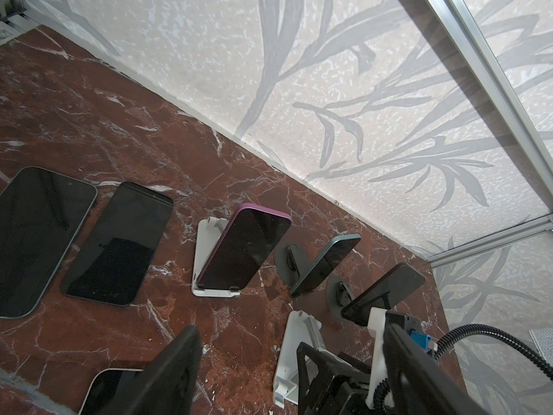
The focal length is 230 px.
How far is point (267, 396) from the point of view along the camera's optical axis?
32.3cm

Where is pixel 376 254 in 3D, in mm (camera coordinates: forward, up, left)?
(629, -122, -280)

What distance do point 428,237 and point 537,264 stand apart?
272mm

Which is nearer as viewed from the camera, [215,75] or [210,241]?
[210,241]

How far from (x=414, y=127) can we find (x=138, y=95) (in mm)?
537

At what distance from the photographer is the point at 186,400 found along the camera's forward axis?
86 millimetres

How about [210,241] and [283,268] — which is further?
[283,268]

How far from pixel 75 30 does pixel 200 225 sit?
384 millimetres

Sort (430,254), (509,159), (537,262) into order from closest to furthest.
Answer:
(509,159) < (537,262) < (430,254)

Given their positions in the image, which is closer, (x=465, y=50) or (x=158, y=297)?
(x=158, y=297)

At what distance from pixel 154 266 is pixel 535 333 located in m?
0.80

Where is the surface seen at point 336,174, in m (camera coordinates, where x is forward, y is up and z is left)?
(0.596, 0.080, -0.157)

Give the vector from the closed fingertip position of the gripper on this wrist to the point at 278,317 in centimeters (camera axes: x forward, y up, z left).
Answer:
(29.0, -11.9, 0.2)

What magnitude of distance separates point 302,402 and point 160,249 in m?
0.25

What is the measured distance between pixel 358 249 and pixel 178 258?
434 millimetres

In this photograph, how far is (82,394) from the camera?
9.34 inches

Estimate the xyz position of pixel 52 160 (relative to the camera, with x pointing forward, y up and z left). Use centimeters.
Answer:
(31.0, 5.5, 27.7)

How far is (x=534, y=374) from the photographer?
0.54 meters

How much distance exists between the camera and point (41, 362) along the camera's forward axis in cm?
23.3

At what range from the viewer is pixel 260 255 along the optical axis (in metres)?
0.31

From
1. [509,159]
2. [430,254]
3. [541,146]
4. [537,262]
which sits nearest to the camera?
[541,146]

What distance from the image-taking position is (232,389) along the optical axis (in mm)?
305

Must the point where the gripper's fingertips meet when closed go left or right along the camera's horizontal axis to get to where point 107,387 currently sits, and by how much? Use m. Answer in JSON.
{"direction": "left", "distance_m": 0.171}

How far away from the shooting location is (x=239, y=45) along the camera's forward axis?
0.41 metres

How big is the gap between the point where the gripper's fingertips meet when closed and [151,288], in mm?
271

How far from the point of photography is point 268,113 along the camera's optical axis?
0.49m

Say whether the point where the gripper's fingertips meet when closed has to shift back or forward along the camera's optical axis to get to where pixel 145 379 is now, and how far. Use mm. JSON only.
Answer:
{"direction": "back", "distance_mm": 25}
